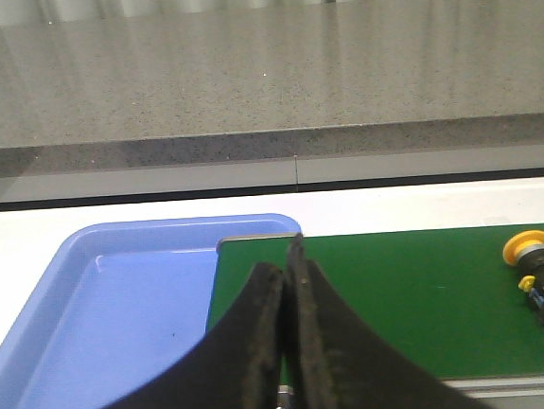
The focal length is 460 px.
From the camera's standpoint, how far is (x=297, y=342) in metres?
0.09

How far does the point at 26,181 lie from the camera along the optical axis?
611 mm

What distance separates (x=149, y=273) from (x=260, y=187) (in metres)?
0.19

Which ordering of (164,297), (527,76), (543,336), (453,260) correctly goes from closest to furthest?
(543,336), (453,260), (164,297), (527,76)

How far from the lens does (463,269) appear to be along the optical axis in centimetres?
38.5

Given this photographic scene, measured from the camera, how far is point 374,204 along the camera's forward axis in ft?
1.90

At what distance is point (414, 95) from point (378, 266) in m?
0.30

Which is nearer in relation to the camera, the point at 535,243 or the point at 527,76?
the point at 535,243

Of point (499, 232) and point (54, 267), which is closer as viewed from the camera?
point (499, 232)

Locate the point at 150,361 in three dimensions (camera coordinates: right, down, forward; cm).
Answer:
(-10.6, 13.7, 41.8)

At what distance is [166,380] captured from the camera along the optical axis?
2.72 inches

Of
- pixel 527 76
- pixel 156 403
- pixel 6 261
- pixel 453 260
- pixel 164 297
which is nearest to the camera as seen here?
pixel 156 403

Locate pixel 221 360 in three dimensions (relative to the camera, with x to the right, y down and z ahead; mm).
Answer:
(-8, 24, 74)

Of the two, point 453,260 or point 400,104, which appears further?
point 400,104

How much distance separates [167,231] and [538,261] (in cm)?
36.4

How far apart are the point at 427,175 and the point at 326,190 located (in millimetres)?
132

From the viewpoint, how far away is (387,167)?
0.59 metres

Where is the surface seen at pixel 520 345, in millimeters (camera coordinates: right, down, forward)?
(172, 97, 323)

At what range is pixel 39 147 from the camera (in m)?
0.58

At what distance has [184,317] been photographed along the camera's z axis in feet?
1.49

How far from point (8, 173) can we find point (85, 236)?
165 mm

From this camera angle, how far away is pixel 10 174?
0.60 m
